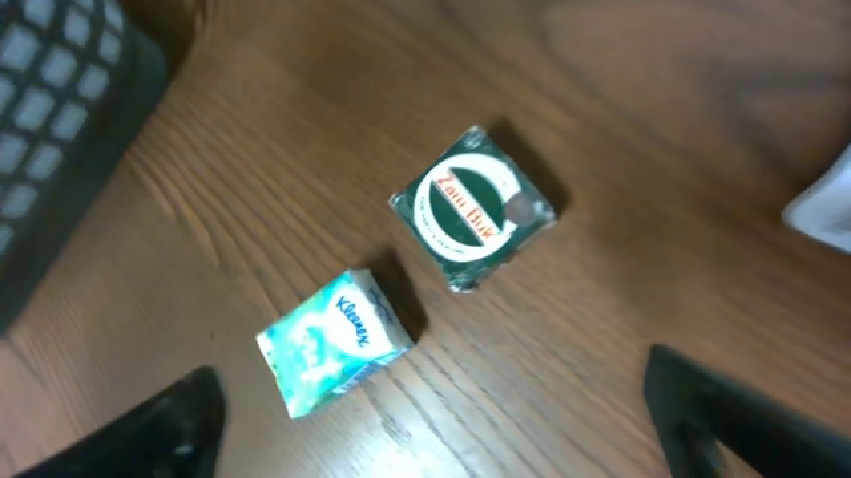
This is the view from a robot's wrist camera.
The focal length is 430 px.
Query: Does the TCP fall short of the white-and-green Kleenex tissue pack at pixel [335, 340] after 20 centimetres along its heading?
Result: Nope.
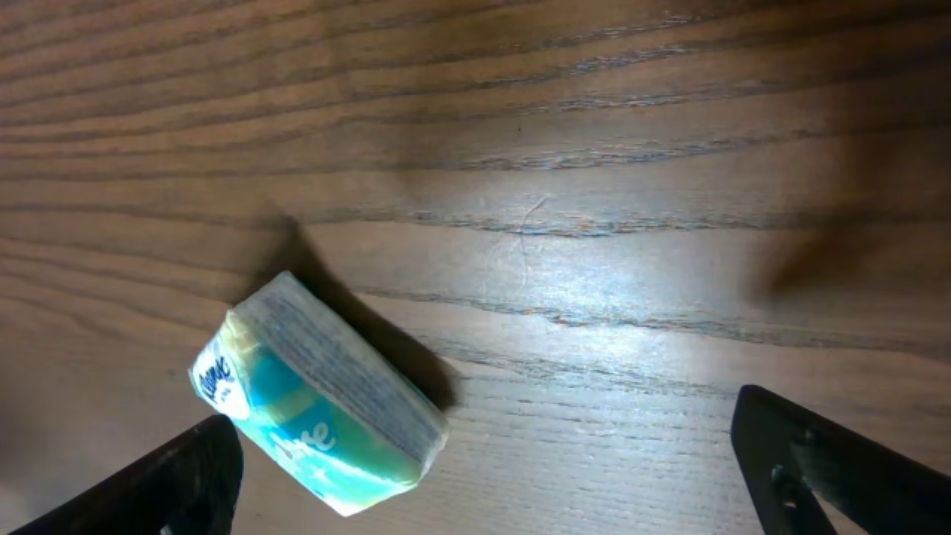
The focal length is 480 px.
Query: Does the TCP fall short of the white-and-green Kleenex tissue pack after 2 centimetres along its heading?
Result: Yep.
